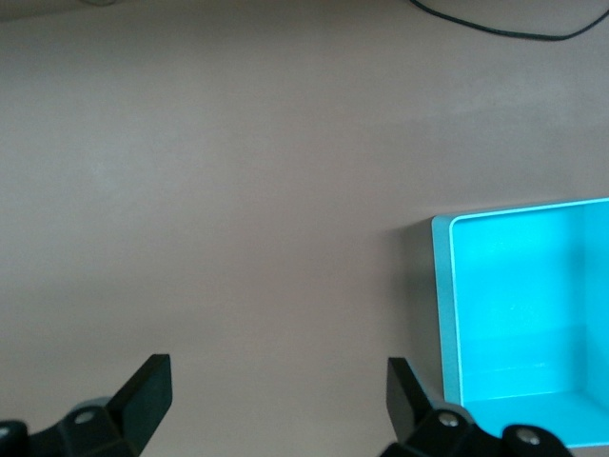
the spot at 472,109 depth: 20.3 inches
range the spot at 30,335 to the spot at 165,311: 8.7 inches
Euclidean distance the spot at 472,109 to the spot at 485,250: 8.1 inches
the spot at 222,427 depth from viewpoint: 23.3 inches
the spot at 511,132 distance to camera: 20.4 inches
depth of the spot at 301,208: 21.2 inches
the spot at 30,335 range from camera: 22.6 inches
